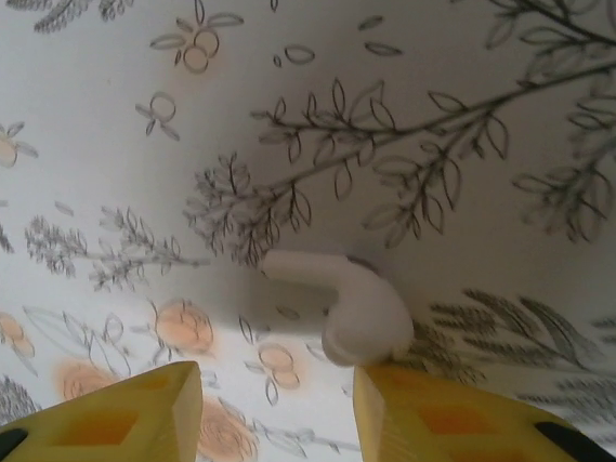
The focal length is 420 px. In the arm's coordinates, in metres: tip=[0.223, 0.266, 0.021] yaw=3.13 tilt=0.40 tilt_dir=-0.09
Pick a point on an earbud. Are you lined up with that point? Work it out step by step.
Earbud: at (369, 327)
Where the gripper would land: (292, 352)
Offset right in the image ≈ 0.018 m
Offset up in the image ≈ 0.016 m
Image right, in the arm's axes = (cos(yaw), sin(yaw)) = (cos(3.13), sin(3.13)) = (-1.000, 0.012)
Image up, in the arm's axes = (-sin(yaw), cos(yaw)) = (-0.012, -1.000)
Move = offset right × image right + offset up × image up = 0.018 × (-1.000, 0.012) + 0.016 × (-0.012, -1.000) = (-0.018, -0.016) m
Target = tip + move = (0.223, 0.266) + (-0.018, -0.016) = (0.205, 0.250) m
Length of the move = √((-0.018)² + (-0.016)²) = 0.024 m
Lined up (within 0.02 m)? 0.024 ≥ 0.02, so no
